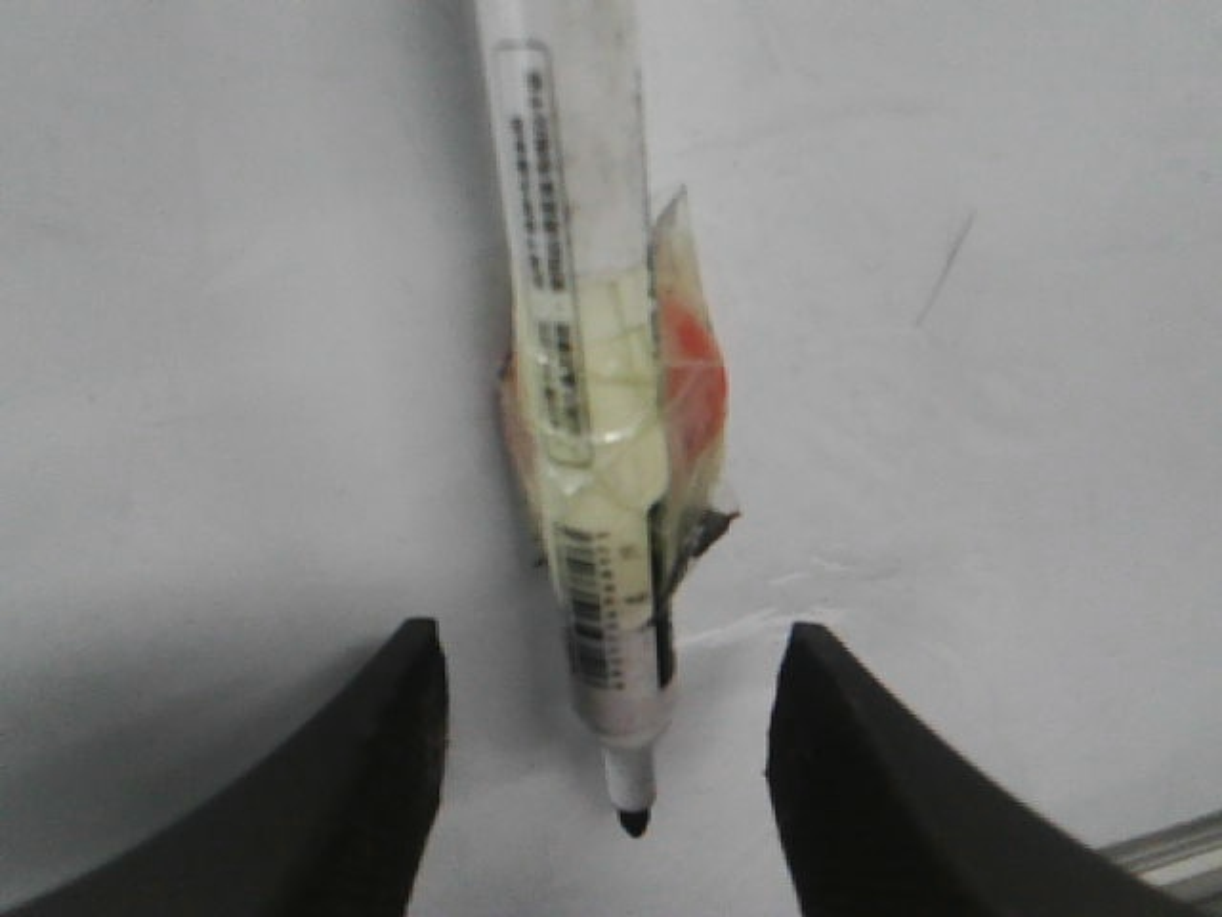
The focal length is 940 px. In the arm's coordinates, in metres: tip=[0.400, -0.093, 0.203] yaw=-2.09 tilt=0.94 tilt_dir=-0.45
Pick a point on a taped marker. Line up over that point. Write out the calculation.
Taped marker: pixel (583, 440)
Spot straight below the gripper: (608, 688)
Offset right in the image ≈ -0.001 m
Offset up in the image ≈ 0.010 m
Image right, in the arm's axes = (cos(yaw), sin(yaw)) = (cos(-2.09), sin(-2.09)) = (-0.496, -0.868)
Image up, in the arm's axes = (-sin(yaw), cos(yaw)) = (0.868, -0.496)
Move = offset right × image right + offset up × image up = -0.001 × (-0.496, -0.868) + 0.010 × (0.868, -0.496) = (0.009, -0.004) m
Goal = tip + move = (0.400, -0.093) + (0.009, -0.004) = (0.409, -0.097) m
Distance to move = √(0.009² + (-0.004)²) = 0.010 m
Lined up before the move (within 0.02 m)? 0.010 < 0.02, so yes
